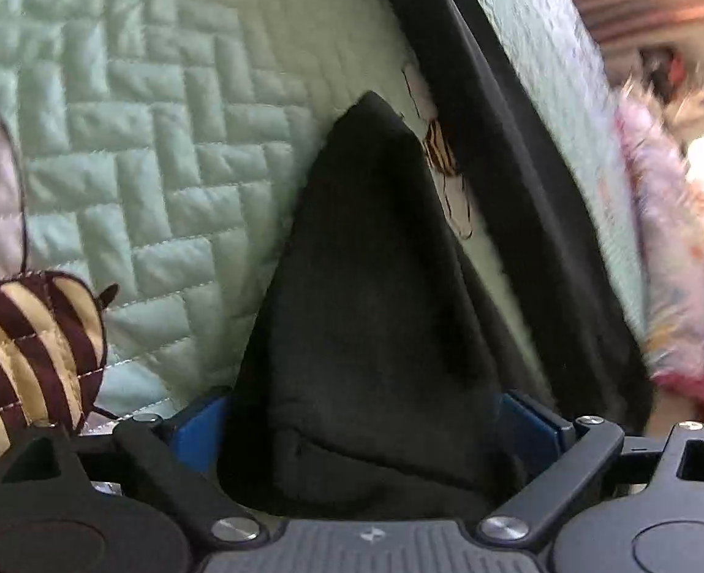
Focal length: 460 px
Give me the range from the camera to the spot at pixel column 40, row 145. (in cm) Its depth is about 9.6 cm.
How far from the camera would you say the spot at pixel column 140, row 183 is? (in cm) About 11.9 cm.
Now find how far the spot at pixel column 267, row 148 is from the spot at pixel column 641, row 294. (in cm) roughly 119.0 cm
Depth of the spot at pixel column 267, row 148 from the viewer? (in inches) It's about 6.2 in away.
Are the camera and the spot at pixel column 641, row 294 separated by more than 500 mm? Yes.
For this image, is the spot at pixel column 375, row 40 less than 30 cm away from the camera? Yes.
